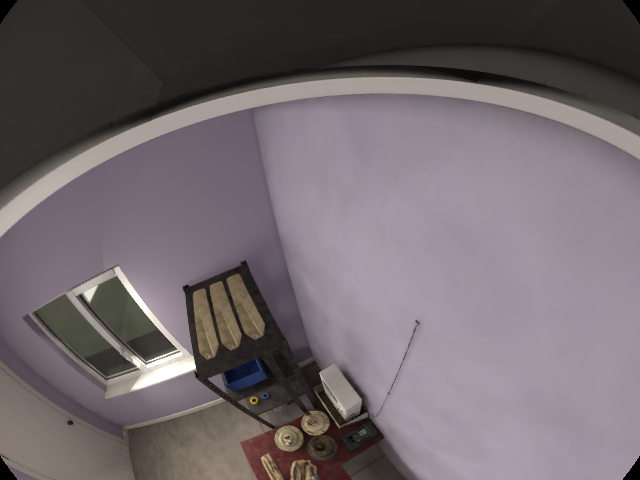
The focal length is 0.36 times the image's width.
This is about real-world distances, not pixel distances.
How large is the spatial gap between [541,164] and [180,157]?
1341mm

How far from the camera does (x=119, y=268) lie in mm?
1098

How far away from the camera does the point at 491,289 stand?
1.014ft

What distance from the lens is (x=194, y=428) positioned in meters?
1.826

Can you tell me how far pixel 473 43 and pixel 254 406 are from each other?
6.582 feet

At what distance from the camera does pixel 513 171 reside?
219 millimetres

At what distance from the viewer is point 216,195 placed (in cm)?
121.5

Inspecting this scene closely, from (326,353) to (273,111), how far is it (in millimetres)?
1730

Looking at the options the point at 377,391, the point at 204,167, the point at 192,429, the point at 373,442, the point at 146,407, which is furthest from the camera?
the point at 192,429

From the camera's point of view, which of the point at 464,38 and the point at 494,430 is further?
the point at 494,430

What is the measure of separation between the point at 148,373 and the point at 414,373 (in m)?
2.322

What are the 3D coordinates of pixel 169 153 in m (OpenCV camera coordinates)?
(-0.776, -0.446, 0.969)

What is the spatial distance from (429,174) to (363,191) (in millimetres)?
208

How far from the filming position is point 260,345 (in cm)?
97.0

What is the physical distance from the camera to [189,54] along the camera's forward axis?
24.3 cm

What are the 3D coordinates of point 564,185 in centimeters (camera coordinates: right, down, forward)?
(28.6, -6.4, 15.8)

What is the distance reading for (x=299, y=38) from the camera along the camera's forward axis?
303mm

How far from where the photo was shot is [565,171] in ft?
0.496

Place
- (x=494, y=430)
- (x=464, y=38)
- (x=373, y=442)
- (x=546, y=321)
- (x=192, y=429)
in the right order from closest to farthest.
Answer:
(x=546, y=321), (x=464, y=38), (x=494, y=430), (x=373, y=442), (x=192, y=429)

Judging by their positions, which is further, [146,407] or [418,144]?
[146,407]

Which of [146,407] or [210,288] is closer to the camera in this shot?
[210,288]

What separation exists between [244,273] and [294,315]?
0.826 metres

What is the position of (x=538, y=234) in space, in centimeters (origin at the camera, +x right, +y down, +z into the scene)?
(28.9, -0.7, 21.1)
